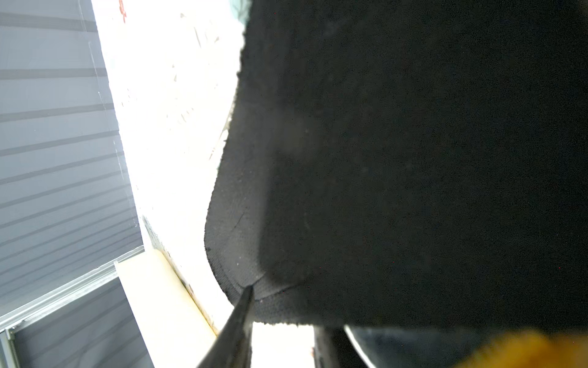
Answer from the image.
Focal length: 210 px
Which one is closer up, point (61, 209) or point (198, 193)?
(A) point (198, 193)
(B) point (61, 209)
A

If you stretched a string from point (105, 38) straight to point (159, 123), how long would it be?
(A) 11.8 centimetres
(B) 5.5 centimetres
A

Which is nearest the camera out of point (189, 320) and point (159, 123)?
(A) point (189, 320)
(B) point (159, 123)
B

